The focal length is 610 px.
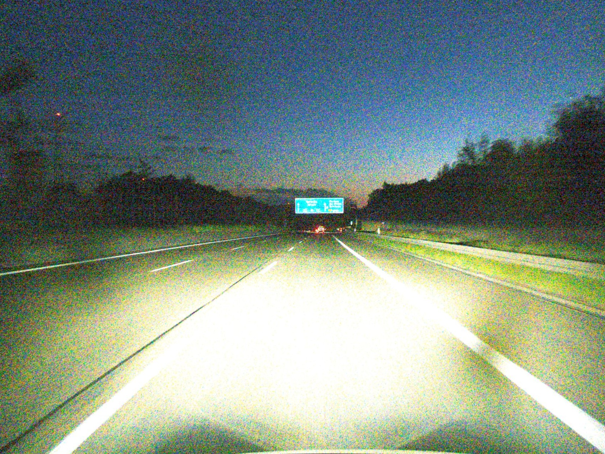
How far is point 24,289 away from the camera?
543 inches

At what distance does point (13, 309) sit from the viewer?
1072 cm

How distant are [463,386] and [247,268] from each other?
617 inches

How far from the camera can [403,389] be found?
5.77 metres

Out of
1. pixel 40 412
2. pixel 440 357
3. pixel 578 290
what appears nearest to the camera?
pixel 40 412

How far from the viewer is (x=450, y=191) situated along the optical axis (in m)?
38.6

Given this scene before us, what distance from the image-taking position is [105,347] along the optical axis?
7654 millimetres

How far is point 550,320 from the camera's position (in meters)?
10.1

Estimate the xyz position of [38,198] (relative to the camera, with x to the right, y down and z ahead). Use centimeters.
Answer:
(-1037, -109, 2452)

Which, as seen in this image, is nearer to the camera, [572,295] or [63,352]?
[63,352]

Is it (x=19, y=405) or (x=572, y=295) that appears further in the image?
(x=572, y=295)

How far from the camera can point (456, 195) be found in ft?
122

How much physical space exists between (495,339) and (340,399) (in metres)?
3.69

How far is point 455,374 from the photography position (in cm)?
633

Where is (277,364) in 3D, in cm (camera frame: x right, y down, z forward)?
(-27, 144, 678)

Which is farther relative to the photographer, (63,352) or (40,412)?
(63,352)

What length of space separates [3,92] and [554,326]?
2276 centimetres

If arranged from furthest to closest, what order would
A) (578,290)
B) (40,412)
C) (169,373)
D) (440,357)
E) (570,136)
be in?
(570,136)
(578,290)
(440,357)
(169,373)
(40,412)

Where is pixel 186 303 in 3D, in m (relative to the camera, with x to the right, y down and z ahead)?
(-2.22, 1.40, 11.87)

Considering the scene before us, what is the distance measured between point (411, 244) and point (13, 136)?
72.0ft

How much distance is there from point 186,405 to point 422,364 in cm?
279

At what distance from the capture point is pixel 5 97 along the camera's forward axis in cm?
2518

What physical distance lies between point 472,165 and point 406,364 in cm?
3272
